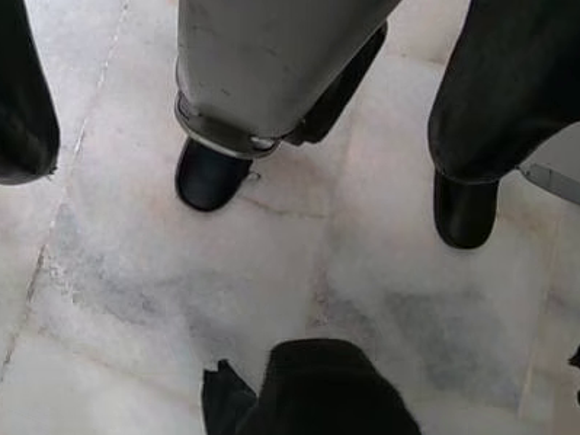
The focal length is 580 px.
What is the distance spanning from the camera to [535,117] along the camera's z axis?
0.083 meters

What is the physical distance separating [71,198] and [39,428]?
0.228 meters

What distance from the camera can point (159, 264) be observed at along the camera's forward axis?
576 millimetres

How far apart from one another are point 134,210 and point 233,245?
10.8 cm

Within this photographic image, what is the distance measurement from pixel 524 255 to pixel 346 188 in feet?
0.691

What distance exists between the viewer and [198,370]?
1.884ft

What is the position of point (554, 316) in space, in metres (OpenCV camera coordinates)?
(0.287, 0.108, 0.652)

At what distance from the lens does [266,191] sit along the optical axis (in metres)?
0.604

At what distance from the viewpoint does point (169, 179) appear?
58.5cm

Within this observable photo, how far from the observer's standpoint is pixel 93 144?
1.877ft

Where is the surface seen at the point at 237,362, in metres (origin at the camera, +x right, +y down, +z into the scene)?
(-0.054, 0.148, 0.582)

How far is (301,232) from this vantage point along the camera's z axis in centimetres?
60.8

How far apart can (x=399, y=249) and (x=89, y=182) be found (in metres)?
0.332

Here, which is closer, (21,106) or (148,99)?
(21,106)

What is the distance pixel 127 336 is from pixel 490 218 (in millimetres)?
398

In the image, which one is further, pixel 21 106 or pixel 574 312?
pixel 574 312

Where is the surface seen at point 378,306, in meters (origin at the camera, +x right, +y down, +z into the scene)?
(0.092, 0.094, 0.616)

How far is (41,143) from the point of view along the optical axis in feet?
0.292

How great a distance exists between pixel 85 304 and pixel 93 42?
271 millimetres

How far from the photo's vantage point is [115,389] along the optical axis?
55.7 cm

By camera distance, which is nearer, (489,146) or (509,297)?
(489,146)
